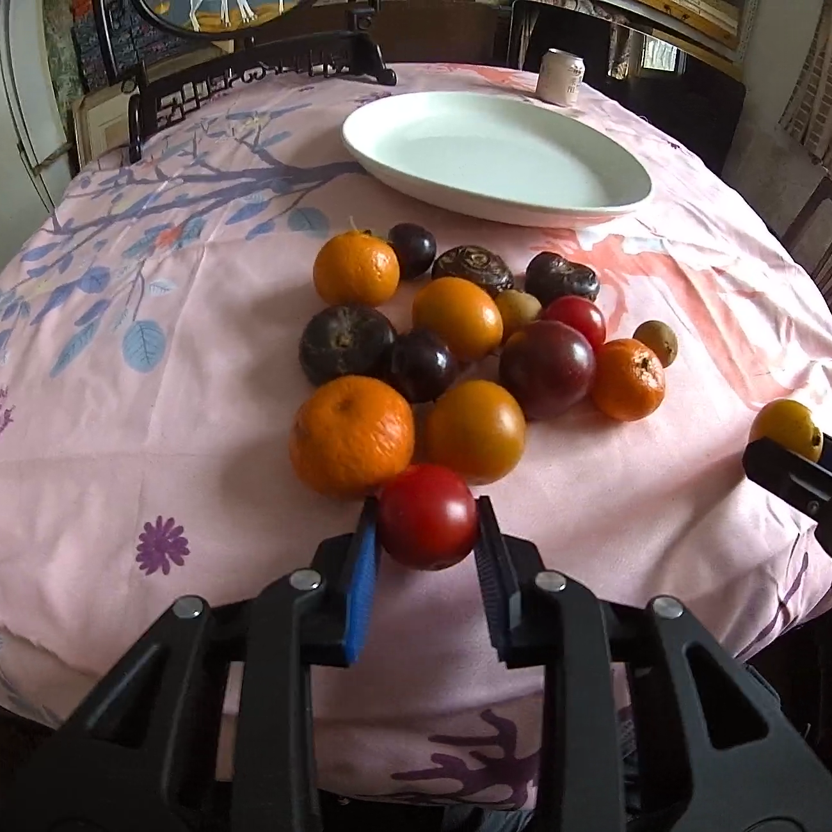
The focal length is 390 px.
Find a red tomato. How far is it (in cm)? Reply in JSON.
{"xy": [428, 515], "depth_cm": 10.2}
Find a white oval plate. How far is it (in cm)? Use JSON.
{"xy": [611, 185], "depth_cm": 27.0}
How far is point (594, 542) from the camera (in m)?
0.13
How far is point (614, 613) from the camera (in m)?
0.07
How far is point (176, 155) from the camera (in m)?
0.31
